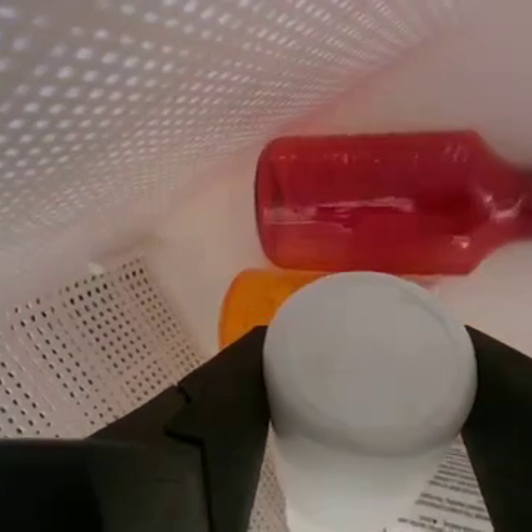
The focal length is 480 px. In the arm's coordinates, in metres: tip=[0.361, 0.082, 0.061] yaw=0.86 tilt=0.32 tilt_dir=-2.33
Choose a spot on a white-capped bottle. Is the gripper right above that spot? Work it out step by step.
White-capped bottle: pixel (370, 368)
Going straight down, the gripper lands at: (348, 353)
Offset right in the picture ~ 0.009 m
Offset up in the picture ~ 0.009 m (as if seen from straight overhead; perspective puts the point's pixel below the landing spot)
Picture right, in the arm's axes = (cos(yaw), sin(yaw)) = (cos(0.86), sin(0.86)) = (0.652, 0.758)
Picture up, in the arm's axes = (-sin(yaw), cos(yaw)) = (-0.758, 0.652)
Move = offset right * picture right + offset up * picture up = 0.009 * (0.652, 0.758) + 0.009 * (-0.758, 0.652) = (-0.001, 0.013) m
Target = tip + move = (0.361, 0.082) + (-0.001, 0.013) = (0.360, 0.095) m
Distance to move = sqrt((-0.001)**2 + 0.013**2) = 0.013 m
Lined up (within 0.02 m)? 0.013 < 0.02, so yes
